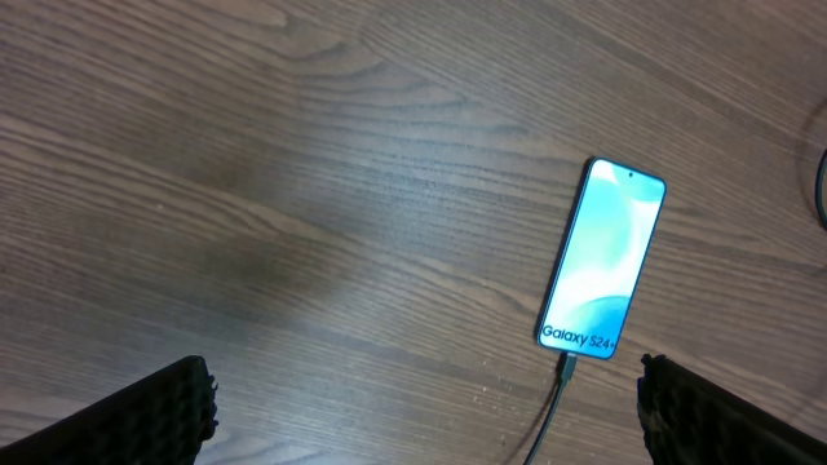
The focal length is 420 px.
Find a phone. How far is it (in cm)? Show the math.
Pixel: (613, 220)
Endpoints: (573, 351), (629, 168)
Size in pixels = sqrt((629 - 573)**2 + (351 - 168)**2) = 191 px
Real size ~ 15.5 cm
Depth = focal length * real size / size in pixels = 420 * 15.5 / 191 = 34.1 cm
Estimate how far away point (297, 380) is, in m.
0.304
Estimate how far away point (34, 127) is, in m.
0.248
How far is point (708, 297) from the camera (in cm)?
38.1
